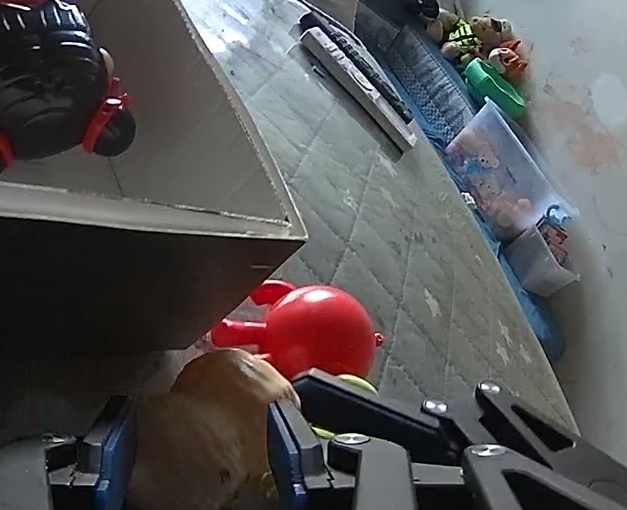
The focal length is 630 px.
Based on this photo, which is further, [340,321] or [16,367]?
[340,321]

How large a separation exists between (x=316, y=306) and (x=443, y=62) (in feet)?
6.994

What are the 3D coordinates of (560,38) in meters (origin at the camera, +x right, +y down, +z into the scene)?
(0.939, -0.788, 2.108)

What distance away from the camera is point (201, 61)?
9.47 inches

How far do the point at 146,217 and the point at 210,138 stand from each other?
0.088 metres

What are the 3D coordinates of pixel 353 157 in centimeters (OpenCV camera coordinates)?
(3.3, -7.9, 51.1)

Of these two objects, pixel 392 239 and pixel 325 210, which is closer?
pixel 325 210

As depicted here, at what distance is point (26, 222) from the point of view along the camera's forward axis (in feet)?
0.408

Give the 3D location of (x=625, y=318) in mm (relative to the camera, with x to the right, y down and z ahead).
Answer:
(1001, 193, 1814)

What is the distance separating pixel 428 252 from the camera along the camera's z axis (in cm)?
51.1

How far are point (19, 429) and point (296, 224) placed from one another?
0.358 ft

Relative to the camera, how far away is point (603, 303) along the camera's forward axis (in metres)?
1.873

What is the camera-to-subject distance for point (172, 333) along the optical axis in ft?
0.710

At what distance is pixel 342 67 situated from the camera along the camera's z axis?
60.6 centimetres

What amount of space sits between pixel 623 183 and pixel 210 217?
80.41 inches

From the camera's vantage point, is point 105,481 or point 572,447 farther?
point 572,447

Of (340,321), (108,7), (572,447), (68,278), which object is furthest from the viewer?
(108,7)

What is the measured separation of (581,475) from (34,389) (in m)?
0.179

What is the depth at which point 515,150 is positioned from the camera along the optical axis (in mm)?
1883

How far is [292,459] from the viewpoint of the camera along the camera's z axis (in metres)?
0.112

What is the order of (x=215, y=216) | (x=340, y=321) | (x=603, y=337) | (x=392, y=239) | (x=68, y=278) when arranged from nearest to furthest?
1. (x=68, y=278)
2. (x=215, y=216)
3. (x=340, y=321)
4. (x=392, y=239)
5. (x=603, y=337)

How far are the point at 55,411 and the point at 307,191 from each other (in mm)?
255

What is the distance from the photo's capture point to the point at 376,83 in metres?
0.660
